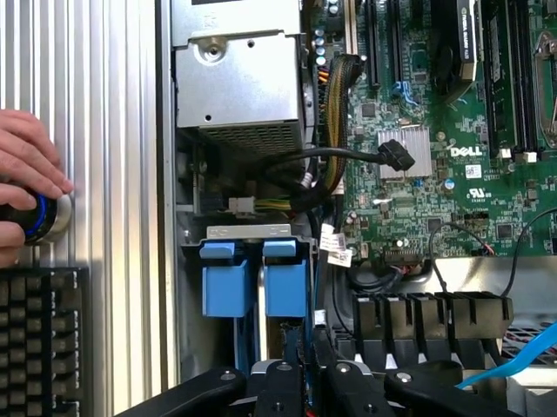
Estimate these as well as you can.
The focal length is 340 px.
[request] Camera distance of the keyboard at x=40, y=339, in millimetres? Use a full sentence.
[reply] Along the camera's viewing axis, the keyboard at x=40, y=339 is 319 millimetres out.
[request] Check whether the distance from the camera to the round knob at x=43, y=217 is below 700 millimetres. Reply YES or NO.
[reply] YES
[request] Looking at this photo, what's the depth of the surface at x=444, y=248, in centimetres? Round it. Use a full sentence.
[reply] Seen from the camera, the surface at x=444, y=248 lies at a depth of 30 centimetres.
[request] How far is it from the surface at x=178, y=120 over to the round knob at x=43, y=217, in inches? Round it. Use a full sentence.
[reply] The segment joining the surface at x=178, y=120 and the round knob at x=43, y=217 has a length of 10 inches.
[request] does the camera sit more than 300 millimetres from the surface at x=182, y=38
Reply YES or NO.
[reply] NO
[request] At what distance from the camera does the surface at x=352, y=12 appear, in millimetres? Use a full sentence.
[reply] From the viewpoint of this photo, the surface at x=352, y=12 is 304 millimetres away.
